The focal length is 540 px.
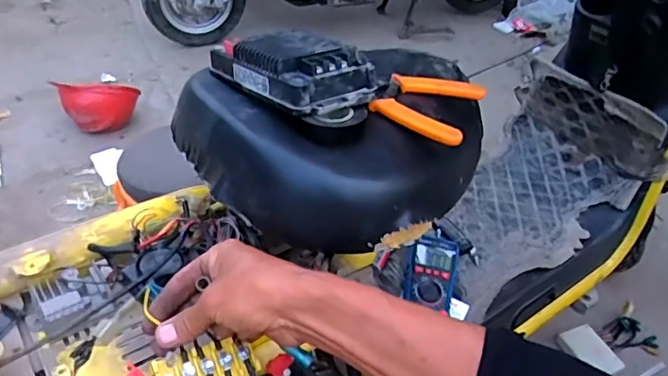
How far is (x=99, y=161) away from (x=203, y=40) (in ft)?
2.22

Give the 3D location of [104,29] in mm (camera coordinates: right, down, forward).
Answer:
(-870, -598, 2053)

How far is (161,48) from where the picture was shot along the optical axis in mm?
1987

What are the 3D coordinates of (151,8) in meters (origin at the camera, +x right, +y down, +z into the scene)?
(-0.630, -0.617, 1.872)

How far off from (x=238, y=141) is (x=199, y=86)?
10.3 centimetres

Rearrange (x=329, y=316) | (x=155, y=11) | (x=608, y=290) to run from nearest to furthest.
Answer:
1. (x=329, y=316)
2. (x=608, y=290)
3. (x=155, y=11)

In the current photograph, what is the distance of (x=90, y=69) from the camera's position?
1897 millimetres

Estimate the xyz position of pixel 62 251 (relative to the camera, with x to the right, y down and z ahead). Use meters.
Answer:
(-0.278, 0.065, 0.556)

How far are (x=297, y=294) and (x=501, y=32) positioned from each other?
193.2cm

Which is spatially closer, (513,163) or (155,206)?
(155,206)

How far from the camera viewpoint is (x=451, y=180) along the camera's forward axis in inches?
19.97

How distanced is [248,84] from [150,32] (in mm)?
1709

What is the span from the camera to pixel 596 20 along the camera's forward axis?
0.84 metres

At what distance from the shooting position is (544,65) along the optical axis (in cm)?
93.4

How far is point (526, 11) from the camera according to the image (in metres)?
2.05

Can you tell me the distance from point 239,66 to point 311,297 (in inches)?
8.98

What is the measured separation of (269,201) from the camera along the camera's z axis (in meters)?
0.44

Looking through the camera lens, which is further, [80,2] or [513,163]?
[80,2]

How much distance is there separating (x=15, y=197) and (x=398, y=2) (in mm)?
1399

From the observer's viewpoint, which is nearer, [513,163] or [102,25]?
[513,163]

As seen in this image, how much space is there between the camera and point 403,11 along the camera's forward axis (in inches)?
78.80

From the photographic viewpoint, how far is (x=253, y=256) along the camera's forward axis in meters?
0.42

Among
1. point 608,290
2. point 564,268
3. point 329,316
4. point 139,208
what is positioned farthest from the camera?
point 608,290
